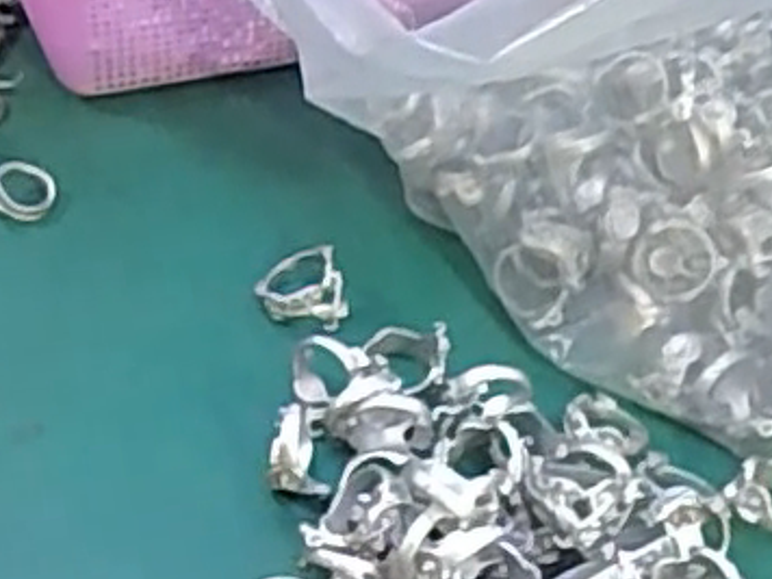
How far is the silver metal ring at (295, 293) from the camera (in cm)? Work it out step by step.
Opposite edges: (254, 288), (345, 288)
Real size ≈ 2.9 cm
Size in pixels = 345 − 254 = 91 px
Focal length ≈ 1290 px
Depth = focal length × real size / size in pixels = 1290 × 2.9 / 91 = 41.1 cm
